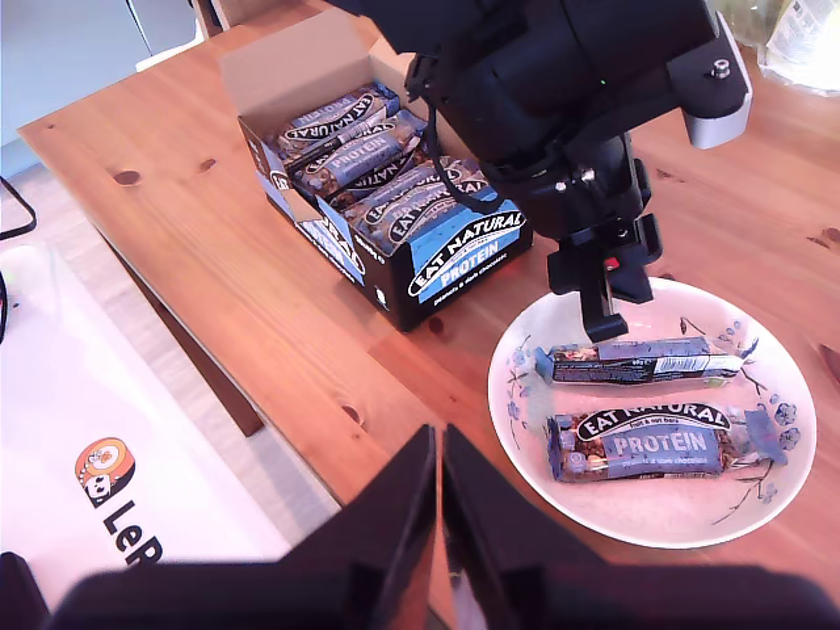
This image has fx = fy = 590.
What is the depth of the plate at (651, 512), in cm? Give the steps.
Physical span ≈ 18.9 cm
Edge pixels: (500, 439), (809, 392)
Apparent span = √((809 − 500)² + (439 − 392)²) = 313 px
Depth = focal length × physical span ÷ apparent span = 590 × 18.9 ÷ 313 = 35.6 cm
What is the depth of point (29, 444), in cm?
41.6
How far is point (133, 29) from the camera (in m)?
1.940
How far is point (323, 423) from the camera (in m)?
0.423
